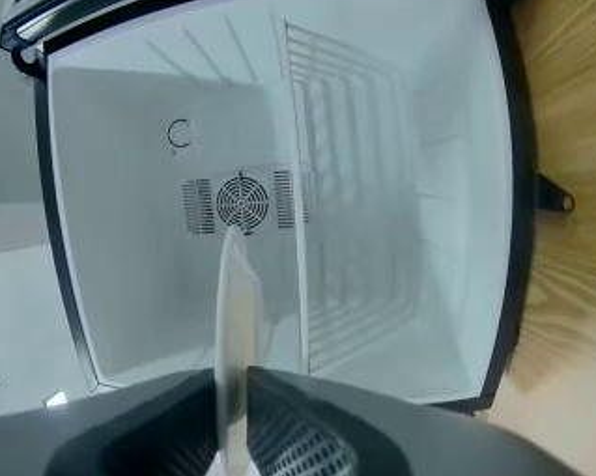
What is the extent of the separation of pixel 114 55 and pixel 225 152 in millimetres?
209

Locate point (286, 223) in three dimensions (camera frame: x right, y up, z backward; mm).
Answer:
(-16, 22, -425)

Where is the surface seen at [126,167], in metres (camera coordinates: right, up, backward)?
(-0.220, 0.095, -0.316)

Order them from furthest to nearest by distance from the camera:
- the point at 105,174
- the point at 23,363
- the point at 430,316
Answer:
the point at 23,363, the point at 430,316, the point at 105,174

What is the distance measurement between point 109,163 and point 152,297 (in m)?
0.197

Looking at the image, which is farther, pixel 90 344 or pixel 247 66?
pixel 247 66

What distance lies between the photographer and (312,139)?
40.5 centimetres

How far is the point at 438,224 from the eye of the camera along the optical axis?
1.164ft

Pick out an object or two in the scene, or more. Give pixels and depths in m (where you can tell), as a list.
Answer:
- round fan grille (238,204): 0.412 m
- wire shelf (337,193)

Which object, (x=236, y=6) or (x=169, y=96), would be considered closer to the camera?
(x=236, y=6)

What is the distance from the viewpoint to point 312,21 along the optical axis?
0.760 ft

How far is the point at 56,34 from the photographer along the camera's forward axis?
168 mm

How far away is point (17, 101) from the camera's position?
1.651 meters

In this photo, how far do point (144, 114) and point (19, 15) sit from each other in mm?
227

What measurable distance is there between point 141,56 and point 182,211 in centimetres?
24.4

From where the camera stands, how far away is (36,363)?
6.033 ft

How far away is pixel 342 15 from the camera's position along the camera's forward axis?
8.90 inches

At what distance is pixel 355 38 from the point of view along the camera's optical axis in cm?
27.1
